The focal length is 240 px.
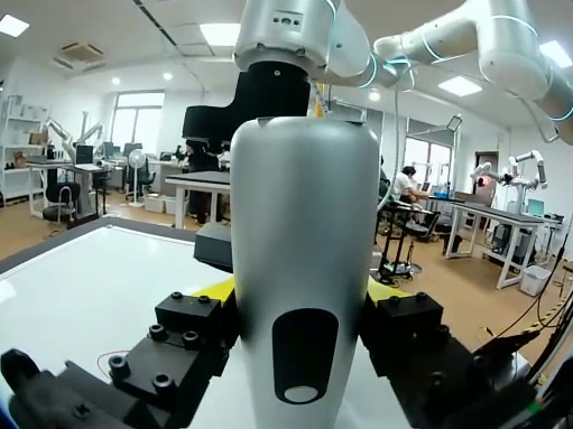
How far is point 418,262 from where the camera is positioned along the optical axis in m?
2.508

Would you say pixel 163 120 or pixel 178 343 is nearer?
pixel 178 343

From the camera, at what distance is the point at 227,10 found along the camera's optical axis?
6.056 ft

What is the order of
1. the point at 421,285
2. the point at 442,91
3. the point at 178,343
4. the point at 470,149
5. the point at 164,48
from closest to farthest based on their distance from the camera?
the point at 178,343 → the point at 421,285 → the point at 164,48 → the point at 442,91 → the point at 470,149

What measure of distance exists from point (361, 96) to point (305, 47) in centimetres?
484.7

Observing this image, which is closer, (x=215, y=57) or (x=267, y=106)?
(x=267, y=106)

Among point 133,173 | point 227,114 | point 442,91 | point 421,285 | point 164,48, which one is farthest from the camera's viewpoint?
point 133,173

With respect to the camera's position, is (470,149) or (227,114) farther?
(470,149)

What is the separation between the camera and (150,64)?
3.057 metres

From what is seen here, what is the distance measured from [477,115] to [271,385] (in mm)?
5792

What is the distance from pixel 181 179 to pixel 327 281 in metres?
1.612

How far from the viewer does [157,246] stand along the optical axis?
1.356 feet

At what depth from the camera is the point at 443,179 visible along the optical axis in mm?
4060

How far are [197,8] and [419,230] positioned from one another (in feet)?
11.438

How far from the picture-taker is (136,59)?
295.9 cm

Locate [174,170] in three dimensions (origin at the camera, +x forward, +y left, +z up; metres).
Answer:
(3.615, 1.889, 0.696)

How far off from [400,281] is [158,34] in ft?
14.000

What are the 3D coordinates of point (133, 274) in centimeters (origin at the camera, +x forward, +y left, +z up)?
(29.5, 22.9, -9.5)

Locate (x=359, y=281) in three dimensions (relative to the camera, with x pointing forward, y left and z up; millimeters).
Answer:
(82, -26, -25)

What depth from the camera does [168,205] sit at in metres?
3.403

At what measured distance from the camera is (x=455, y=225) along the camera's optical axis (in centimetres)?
253.9

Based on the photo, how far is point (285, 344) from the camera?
7.6 centimetres

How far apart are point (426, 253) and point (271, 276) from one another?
337.0 centimetres
